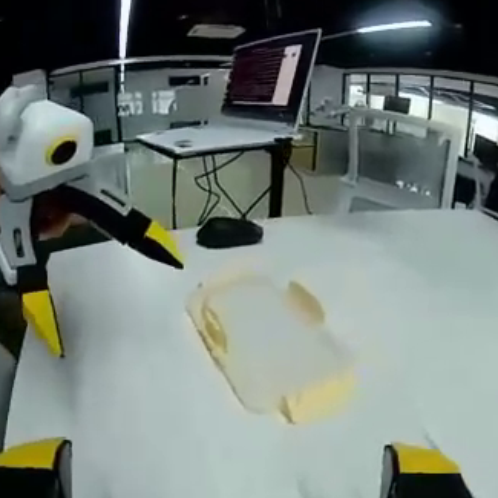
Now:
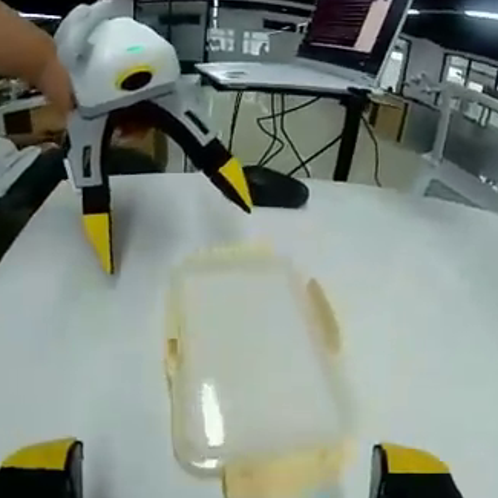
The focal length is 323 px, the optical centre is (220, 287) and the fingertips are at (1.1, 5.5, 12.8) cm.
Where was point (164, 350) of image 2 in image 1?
[208, 345]
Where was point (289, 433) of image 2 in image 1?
[311, 375]
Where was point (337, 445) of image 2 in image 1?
[343, 378]
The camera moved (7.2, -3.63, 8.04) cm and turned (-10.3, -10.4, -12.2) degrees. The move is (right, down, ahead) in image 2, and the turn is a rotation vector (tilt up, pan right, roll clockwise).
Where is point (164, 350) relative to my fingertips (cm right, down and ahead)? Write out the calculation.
In image 1: (208, 345)
Lens distortion: small
With the camera's turn undone = (208, 345) rotated by (10.3, 10.4, 12.2) degrees = (261, 289)
Disparity in x = 261 − 164 = 97 px
Pixels from centre = 261 − 220 = 41 px
Depth = (focal length × move right − pixels from centre × move ahead) ÷ disparity = (323 × 7.2 − 41 × 8.04) ÷ 97 = (2325.6 − 329.64) ÷ 97 = 1995.96 ÷ 97 = 20.6 cm
Right of the camera ≈ -3.7 cm
Down from the camera ≈ 4.1 cm
From the fingertips = (right, down, depth) − fingertips = (-3.7, 4.1, 20.6) − (1.1, 5.5, 12.8) = (-4.8, -1.4, 7.8) cm
Between the fingers? no
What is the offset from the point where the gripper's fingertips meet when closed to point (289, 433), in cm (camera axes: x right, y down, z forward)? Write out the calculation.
In image 1: (311, 375)
Lens distortion: large, but it mostly cancels out here
With the camera's turn undone = (311, 375) rotated by (10.3, 10.4, 12.2) degrees = (357, 343)
Disparity in y = 343 − 433 = -90 px
Pixels from centre = 343 − 287 = 56 px
Depth = (focal length × move down − pixels from centre × move ahead) ÷ disparity = (323 × (-3.63) − 56 × 8.04) ÷ (-90) = (-1172.49 − 450.24) ÷ (-90) = -1622.73 ÷ (-90) = 18.0 cm
Right of the camera ≈ 4.2 cm
Down from the camera ≈ 8.9 cm
From the fingertips = (right, down, depth) − fingertips = (4.2, 8.9, 18.0) − (1.1, 5.5, 12.8) = (3.1, 3.4, 5.2) cm
Between the fingers? no
